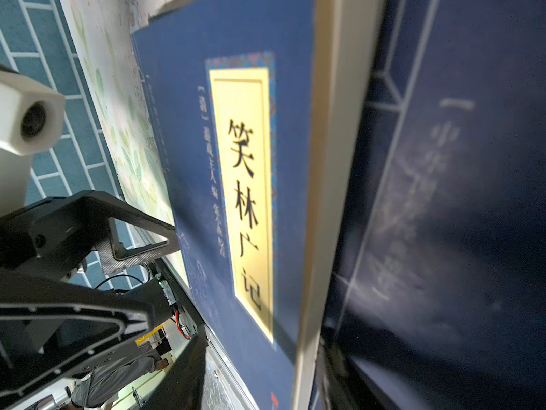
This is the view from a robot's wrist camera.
(1) What is the distance between the camera and the surface at column 56, row 47 (centimetres)?
Solution: 39.0
(2) Range to the yellow title label seen at column 240, row 198 (centimetres)?
Solution: 7.9
(3) is the camera less than 20 cm away from the surface at column 31, row 140
Solution: Yes
